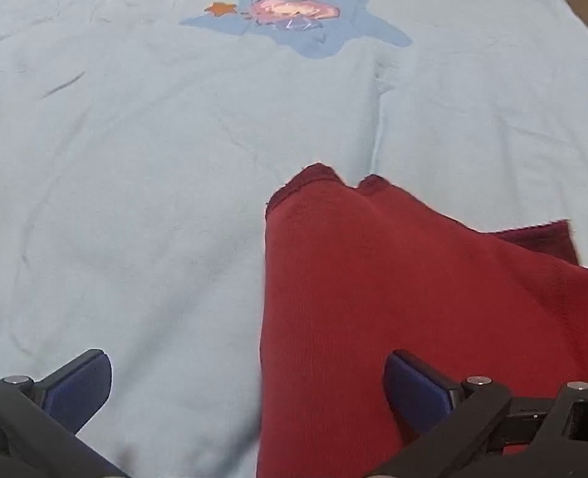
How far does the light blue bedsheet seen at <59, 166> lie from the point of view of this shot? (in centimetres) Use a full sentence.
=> From the lens, the light blue bedsheet seen at <59, 166> is about 29.5 centimetres away.
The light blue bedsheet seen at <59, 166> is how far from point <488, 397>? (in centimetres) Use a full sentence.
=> Taking depth into account, point <488, 397> and the light blue bedsheet seen at <59, 166> are 30.4 centimetres apart.
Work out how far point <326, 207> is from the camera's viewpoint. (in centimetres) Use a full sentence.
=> In this image, the depth of point <326, 207> is roughly 21.5 centimetres.
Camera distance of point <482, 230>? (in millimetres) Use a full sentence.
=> Point <482, 230> appears at a camera distance of 296 millimetres.
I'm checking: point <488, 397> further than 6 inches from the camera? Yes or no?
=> No
